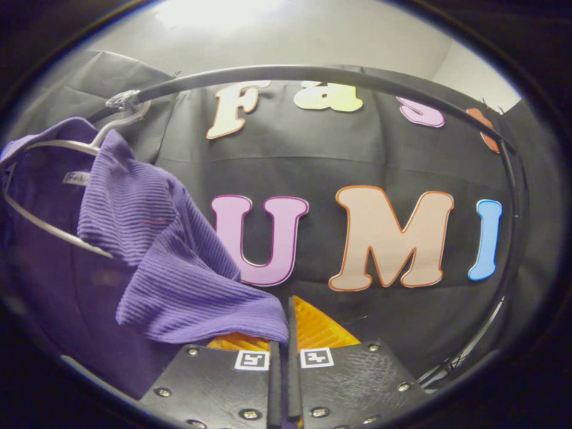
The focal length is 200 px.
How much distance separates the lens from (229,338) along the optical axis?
7.9 cm

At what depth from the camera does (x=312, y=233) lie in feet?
1.603

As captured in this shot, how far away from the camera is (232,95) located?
2.143ft

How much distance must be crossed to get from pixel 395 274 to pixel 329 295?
0.193 m

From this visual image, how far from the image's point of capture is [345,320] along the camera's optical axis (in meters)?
0.441

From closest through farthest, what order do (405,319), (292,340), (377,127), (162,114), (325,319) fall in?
(292,340), (325,319), (405,319), (377,127), (162,114)

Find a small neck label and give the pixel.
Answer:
(77, 177)

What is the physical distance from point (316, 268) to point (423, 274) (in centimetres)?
32.2

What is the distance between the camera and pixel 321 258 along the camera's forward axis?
1.559ft

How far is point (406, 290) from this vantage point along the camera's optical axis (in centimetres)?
41.9

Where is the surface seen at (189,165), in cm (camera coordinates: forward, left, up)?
(62.5, 35.7, 21.1)

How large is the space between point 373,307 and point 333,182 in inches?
16.24

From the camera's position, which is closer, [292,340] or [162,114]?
[292,340]

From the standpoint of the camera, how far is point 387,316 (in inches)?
16.49

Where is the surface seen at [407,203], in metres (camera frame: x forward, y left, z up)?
(0.438, -0.327, 0.036)

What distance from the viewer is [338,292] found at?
0.456m

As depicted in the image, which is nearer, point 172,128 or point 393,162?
point 393,162

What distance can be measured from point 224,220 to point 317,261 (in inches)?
12.14
